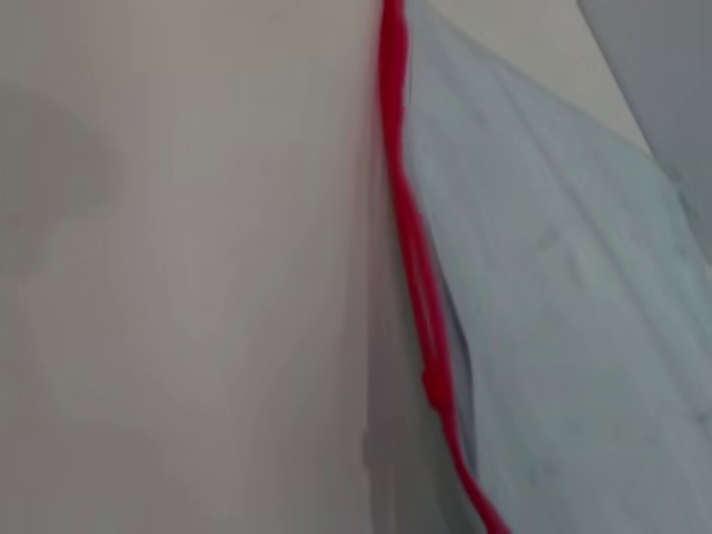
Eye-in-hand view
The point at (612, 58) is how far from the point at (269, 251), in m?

0.323 metres

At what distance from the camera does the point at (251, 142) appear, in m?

0.239 metres

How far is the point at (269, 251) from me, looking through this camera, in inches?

9.0 inches

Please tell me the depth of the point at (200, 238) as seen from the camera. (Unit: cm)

21.6 centimetres

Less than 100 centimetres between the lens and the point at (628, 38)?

Yes

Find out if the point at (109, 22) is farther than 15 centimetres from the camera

Yes

